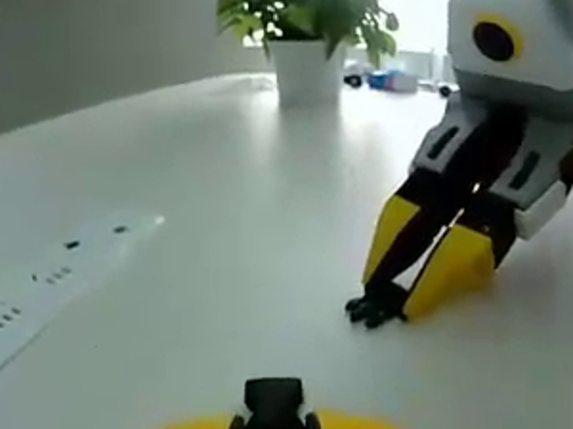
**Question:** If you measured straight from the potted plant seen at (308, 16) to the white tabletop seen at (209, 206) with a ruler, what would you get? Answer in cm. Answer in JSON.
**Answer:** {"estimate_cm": 47.3}

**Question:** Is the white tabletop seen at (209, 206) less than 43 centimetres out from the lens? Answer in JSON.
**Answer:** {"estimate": true}

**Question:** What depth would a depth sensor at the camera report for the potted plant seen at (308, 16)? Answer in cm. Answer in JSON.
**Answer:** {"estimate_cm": 62.4}

